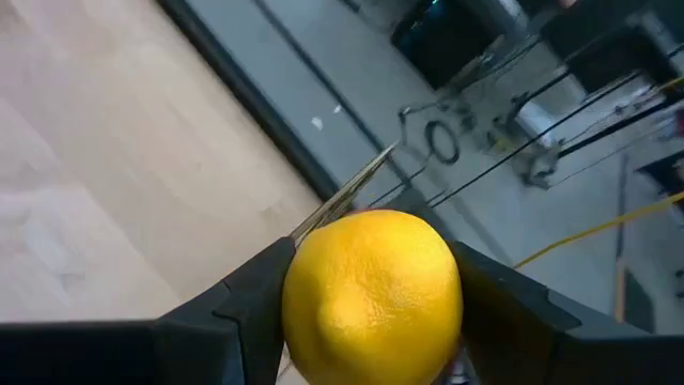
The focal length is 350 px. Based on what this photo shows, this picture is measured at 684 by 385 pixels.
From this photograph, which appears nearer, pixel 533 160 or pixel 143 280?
pixel 143 280

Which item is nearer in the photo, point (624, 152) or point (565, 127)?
point (565, 127)

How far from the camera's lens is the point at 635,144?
3684mm

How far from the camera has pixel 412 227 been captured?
89 mm

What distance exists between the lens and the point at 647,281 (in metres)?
3.132

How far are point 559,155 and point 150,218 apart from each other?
3025mm

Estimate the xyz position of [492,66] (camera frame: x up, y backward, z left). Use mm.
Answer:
(837, -2270, -965)

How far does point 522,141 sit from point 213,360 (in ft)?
9.813

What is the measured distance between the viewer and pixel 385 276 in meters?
0.077

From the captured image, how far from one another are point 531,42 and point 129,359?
104.64 inches

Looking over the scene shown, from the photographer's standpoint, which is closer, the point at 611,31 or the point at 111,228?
the point at 111,228

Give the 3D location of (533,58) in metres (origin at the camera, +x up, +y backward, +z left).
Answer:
(1.028, -2.606, -1.426)

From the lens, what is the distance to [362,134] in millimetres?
1744

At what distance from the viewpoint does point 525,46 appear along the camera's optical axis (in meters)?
2.207

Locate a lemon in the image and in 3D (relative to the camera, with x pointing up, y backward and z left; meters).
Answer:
(372, 296), at (-0.022, -0.075, -0.006)

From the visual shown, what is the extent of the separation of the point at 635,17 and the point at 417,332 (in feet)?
9.442

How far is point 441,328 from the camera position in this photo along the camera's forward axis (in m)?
0.077

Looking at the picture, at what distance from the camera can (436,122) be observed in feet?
7.096
